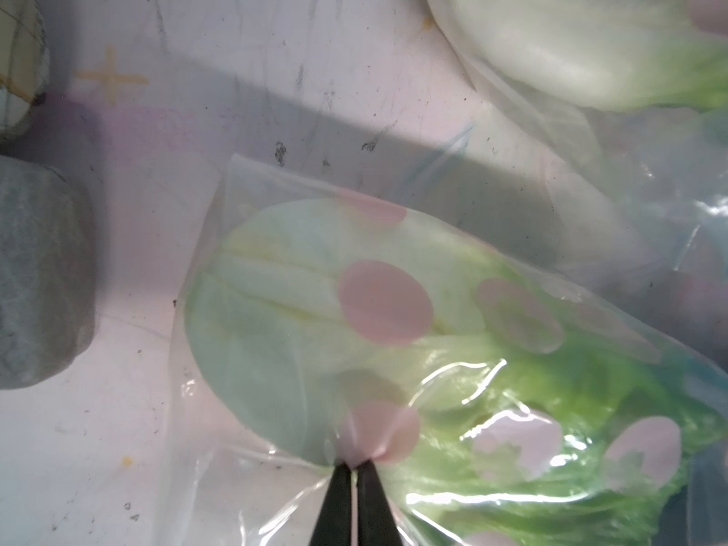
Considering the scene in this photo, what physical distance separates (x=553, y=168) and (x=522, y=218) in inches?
1.21

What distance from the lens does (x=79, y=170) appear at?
11.5 centimetres

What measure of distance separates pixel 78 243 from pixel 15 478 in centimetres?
9.9

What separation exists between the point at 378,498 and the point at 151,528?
0.439ft

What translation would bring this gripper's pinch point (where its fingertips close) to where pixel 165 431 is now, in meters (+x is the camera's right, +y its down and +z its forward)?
(-0.087, 0.011, 0.039)

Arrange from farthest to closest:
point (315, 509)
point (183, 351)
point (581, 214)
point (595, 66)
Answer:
1. point (581, 214)
2. point (315, 509)
3. point (183, 351)
4. point (595, 66)

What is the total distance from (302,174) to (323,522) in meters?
0.120

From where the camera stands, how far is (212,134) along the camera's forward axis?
12.7 centimetres

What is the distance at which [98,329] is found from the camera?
12.1cm

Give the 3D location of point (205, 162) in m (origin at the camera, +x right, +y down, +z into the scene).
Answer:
(-0.066, -0.042, 0.127)

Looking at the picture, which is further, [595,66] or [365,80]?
[365,80]

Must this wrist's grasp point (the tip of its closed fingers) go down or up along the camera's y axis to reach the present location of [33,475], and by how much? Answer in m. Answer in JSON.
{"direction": "down", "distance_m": 0.023}

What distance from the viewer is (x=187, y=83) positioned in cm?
12.3

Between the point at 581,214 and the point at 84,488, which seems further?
the point at 581,214

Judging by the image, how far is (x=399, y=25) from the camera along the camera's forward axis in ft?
0.472

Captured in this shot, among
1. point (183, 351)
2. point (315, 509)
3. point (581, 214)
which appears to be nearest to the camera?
point (183, 351)

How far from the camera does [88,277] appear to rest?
113mm

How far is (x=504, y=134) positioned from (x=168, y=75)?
0.155 metres

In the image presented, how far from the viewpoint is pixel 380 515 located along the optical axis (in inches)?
2.63

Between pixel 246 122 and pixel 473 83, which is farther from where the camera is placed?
pixel 473 83

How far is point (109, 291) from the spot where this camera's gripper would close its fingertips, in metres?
0.116

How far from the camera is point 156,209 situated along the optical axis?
0.123m

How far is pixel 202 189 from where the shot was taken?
5.02 inches

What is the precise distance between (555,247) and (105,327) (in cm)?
22.7

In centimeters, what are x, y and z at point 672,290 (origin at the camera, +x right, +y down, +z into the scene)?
(20.5, 1.2, 21.0)

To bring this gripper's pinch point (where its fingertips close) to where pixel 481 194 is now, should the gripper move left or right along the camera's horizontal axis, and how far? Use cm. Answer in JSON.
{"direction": "right", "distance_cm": 6.4}

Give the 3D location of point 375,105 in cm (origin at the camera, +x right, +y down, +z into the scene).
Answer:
(0.5, -7.1, 14.4)
